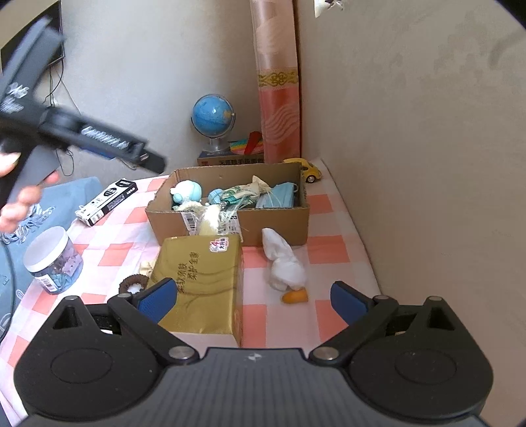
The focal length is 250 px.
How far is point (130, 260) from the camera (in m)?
0.346
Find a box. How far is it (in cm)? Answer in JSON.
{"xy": [123, 189], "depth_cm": 50.4}
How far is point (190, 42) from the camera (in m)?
0.969
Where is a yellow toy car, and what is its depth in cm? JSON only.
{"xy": [311, 172], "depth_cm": 47.4}
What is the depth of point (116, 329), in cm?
7.6
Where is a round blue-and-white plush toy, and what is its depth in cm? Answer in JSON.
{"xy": [187, 190], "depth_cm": 40.0}
